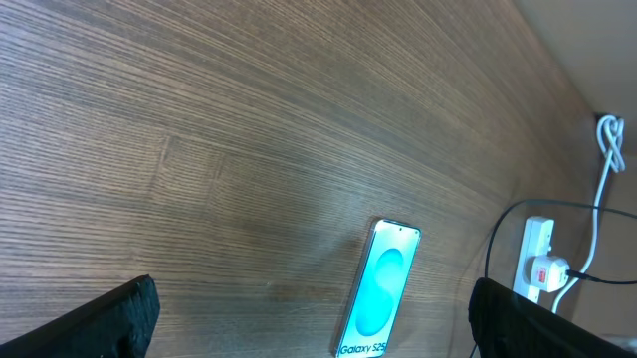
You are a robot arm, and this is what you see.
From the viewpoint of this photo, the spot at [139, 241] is 0.200 m away.
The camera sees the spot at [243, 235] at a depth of 0.238 m.
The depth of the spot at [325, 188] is 0.274 m.
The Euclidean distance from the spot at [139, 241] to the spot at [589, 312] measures 0.929 m.
